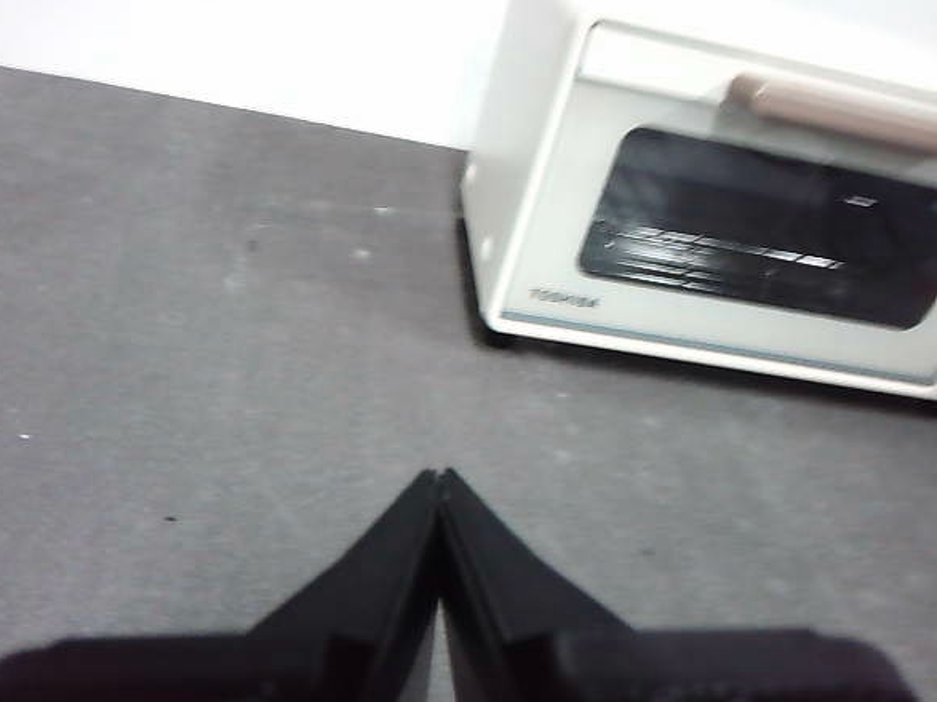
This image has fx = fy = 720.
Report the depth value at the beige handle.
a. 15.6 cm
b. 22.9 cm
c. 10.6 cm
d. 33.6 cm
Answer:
d
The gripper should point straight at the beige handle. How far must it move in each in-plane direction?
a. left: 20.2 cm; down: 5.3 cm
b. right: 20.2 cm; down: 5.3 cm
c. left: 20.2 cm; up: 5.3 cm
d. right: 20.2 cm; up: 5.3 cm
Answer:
d
